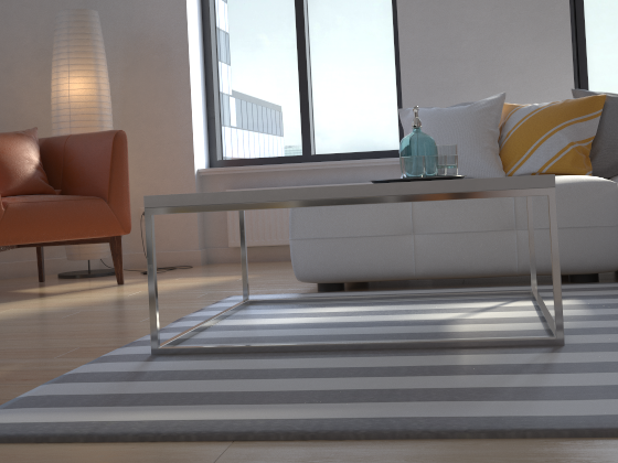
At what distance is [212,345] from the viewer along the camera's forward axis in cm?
279

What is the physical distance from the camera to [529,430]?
1696mm

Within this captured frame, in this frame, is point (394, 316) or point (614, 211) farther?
point (614, 211)

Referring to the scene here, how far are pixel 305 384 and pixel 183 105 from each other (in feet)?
13.4

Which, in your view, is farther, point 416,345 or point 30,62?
point 30,62

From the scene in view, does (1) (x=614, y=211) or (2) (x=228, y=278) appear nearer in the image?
(1) (x=614, y=211)

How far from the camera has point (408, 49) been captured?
5.79 meters

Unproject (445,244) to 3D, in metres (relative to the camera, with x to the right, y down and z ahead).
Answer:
(0.55, 0.05, 3.98)

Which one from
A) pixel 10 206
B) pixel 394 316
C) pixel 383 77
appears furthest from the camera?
pixel 383 77

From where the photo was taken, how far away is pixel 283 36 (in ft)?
20.9

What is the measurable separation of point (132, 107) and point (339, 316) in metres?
3.26

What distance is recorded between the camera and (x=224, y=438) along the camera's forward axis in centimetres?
177

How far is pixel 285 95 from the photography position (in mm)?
6397

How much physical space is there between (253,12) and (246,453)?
16.6 ft

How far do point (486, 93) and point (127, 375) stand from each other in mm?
3827

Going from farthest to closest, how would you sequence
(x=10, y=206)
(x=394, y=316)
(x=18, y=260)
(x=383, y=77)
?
(x=383, y=77) > (x=18, y=260) > (x=10, y=206) > (x=394, y=316)

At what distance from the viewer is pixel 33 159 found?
4.98 meters

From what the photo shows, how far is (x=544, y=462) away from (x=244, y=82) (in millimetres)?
5143

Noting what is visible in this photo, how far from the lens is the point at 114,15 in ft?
19.9

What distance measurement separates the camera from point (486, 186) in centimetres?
251

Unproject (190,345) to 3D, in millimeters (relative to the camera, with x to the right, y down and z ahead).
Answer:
(-337, 323, 2807)

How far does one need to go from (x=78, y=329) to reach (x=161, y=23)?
10.2ft

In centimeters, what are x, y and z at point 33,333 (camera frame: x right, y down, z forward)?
(-93, 34, 334)
